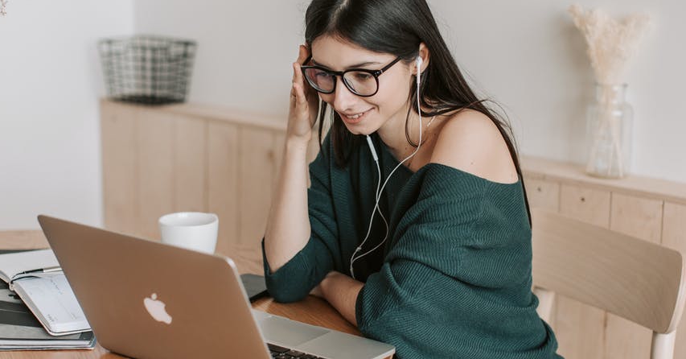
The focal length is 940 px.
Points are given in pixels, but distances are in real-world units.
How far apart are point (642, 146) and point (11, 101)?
182 centimetres

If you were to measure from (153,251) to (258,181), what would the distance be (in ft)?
5.09

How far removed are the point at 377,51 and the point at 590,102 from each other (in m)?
0.81

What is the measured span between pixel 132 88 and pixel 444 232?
188 centimetres

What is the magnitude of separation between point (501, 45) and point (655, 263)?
0.83 meters

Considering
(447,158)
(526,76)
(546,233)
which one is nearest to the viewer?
(447,158)

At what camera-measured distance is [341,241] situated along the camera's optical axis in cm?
169

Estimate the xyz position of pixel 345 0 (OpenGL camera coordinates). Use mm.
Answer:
(4, 285, -1491)

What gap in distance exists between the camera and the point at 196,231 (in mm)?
1447

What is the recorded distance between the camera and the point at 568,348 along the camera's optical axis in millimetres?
2155

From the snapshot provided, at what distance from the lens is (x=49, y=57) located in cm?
289

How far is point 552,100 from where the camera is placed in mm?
2187

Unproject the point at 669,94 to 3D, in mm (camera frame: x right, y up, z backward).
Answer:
(707, 183, -2013)

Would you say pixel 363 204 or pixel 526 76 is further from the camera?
pixel 526 76

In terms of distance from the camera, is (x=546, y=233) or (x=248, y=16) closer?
(x=546, y=233)

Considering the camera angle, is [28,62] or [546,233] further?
[28,62]

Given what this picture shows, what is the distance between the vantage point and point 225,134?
2721mm

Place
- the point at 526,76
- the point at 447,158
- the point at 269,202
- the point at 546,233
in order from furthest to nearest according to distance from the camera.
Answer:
the point at 269,202 > the point at 526,76 > the point at 546,233 > the point at 447,158

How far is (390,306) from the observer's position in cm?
136

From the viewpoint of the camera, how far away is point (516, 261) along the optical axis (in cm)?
153

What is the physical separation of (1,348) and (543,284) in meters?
0.99

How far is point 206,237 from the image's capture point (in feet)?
4.81

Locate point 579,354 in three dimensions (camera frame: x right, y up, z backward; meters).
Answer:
(0.54, -0.40, -2.14)
